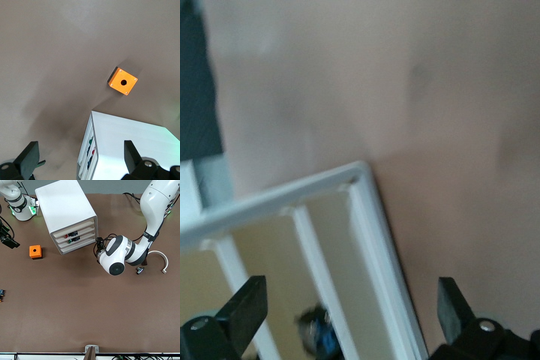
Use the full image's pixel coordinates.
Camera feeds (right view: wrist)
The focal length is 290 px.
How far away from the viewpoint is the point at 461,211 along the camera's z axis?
0.811 feet

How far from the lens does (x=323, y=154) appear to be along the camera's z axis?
1.244ft

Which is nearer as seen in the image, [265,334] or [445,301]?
[445,301]

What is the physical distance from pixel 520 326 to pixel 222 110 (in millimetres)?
624

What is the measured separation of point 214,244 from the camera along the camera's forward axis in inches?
8.68

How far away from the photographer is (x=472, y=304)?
265 millimetres

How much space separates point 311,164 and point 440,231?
21.2 centimetres

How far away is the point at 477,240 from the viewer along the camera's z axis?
24.3 centimetres

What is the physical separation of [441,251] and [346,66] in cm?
21.2

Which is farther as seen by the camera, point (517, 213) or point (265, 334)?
point (265, 334)

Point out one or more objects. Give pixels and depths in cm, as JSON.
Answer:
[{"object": "drawer fronts", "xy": [353, 247], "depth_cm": 33.8}]

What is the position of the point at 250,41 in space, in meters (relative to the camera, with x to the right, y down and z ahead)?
(-0.166, -0.210, 0.446)

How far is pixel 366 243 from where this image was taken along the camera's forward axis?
0.318m

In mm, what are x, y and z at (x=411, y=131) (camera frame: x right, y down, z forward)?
(48, -45, 264)

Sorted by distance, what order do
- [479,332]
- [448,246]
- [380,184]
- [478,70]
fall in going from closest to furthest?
[479,332] < [478,70] < [448,246] < [380,184]

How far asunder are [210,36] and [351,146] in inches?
16.37

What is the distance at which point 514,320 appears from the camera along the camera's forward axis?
23.6 centimetres

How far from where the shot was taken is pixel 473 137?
0.222m
